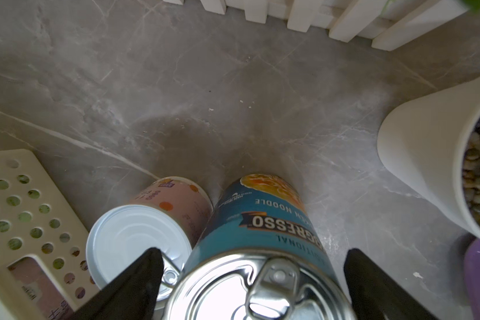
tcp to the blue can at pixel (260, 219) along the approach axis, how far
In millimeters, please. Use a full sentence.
Counting only the direction the gripper points, the blue can at pixel (260, 219) is ahead of the jaw tips by 11 mm.
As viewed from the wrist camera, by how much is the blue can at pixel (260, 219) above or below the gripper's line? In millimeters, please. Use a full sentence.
In the eye-in-hand camera, the up/down gap between the gripper's aim and the blue can at pixel (260, 219) is 13 mm up.
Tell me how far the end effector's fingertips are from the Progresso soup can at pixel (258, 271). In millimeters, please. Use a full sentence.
Right now, the Progresso soup can at pixel (258, 271) is 15 mm from the gripper tips.
